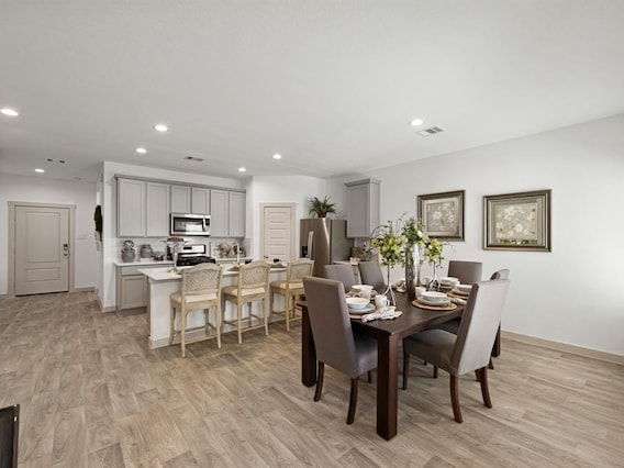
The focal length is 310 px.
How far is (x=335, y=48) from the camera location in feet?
6.74

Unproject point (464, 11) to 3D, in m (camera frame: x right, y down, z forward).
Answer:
(0.86, -1.25, 1.69)

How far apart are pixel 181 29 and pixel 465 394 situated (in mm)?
3363

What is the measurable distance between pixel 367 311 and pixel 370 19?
1.93m

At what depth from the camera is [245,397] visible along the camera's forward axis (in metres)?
2.54

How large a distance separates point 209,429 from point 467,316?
1925 millimetres

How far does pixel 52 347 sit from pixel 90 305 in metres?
2.46

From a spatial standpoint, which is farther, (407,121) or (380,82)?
(407,121)

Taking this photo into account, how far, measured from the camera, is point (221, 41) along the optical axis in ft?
6.62

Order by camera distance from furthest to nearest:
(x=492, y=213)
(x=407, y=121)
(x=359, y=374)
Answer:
(x=492, y=213), (x=407, y=121), (x=359, y=374)

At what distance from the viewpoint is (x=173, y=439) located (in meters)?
2.03

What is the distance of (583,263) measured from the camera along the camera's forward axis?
10.8 feet

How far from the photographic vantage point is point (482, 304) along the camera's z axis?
6.77 ft

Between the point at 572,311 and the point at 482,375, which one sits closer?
the point at 482,375

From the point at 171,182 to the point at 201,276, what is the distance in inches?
124

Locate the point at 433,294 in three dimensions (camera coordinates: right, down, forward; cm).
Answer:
(106, 53, 262)

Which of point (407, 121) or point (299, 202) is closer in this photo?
point (407, 121)

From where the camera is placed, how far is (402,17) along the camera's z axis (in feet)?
5.72

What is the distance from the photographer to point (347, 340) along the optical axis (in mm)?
2083

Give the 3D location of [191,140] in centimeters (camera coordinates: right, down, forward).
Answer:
(-157, -124, 412)

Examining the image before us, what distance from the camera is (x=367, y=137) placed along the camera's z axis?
393 cm

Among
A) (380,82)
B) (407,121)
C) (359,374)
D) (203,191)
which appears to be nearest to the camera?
(359,374)

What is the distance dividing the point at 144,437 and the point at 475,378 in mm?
2690
